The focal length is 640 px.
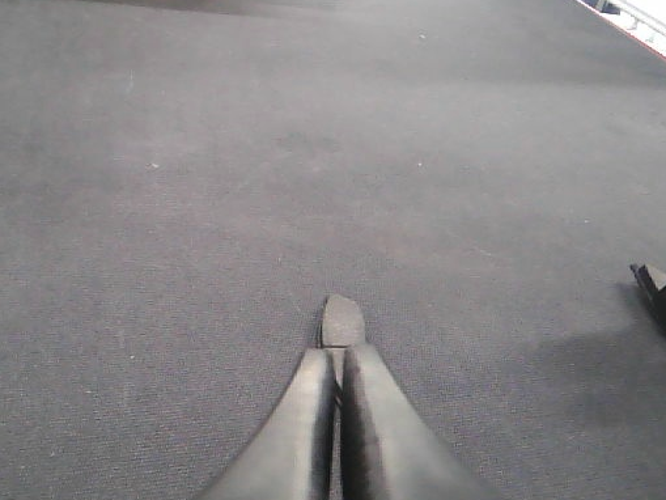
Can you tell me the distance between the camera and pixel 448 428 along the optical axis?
394 millimetres

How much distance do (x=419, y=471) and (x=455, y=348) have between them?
0.37 metres

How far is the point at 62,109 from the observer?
0.60 m

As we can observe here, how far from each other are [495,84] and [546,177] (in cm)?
23.8

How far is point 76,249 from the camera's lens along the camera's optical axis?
1.498ft

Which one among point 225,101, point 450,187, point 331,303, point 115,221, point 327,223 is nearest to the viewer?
point 331,303

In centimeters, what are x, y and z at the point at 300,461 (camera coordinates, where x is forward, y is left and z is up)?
(8.2, 0.4, -2.6)

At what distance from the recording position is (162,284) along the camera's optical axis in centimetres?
44.2

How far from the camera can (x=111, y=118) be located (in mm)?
610

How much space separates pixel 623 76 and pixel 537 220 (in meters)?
0.52

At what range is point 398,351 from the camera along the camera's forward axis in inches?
16.89

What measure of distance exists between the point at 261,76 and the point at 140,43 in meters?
0.15

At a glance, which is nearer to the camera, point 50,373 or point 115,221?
point 50,373

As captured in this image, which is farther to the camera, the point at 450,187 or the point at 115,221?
the point at 450,187

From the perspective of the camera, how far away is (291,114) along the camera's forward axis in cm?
68.5

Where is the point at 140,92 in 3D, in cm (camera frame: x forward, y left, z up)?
(66.3, 19.7, 16.2)

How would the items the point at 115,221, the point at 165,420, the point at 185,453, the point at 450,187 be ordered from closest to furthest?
the point at 185,453
the point at 165,420
the point at 115,221
the point at 450,187

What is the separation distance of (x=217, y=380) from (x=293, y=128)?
35.5 centimetres

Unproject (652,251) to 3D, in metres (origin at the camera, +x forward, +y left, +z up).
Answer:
(0.590, -0.291, -0.002)

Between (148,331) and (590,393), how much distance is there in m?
0.29

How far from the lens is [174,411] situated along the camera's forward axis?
34.3cm

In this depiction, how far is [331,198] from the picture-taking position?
0.57 meters

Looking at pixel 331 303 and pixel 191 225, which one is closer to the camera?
pixel 331 303
